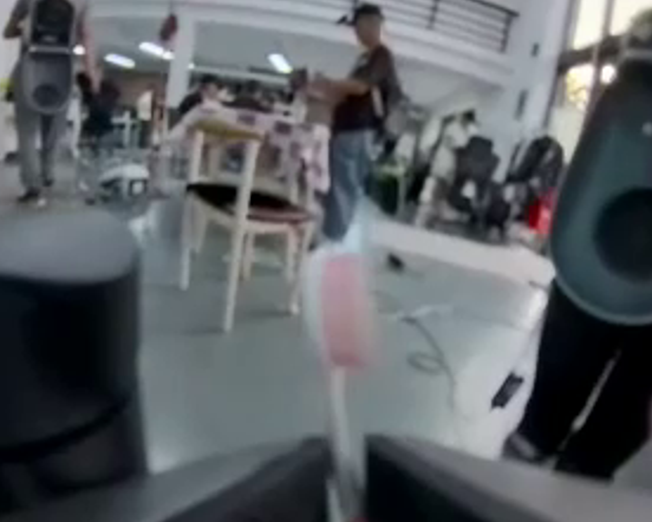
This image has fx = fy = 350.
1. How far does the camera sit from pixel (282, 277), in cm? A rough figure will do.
Roughly 172 centimeters.
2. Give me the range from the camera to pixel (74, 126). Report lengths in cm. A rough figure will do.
Somewhere near 368 centimeters.
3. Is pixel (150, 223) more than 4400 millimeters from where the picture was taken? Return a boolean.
False
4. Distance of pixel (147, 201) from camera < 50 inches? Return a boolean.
False
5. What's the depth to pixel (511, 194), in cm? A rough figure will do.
I'd say 381 centimeters.
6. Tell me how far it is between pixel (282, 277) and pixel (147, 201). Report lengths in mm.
About 1506 millimeters.
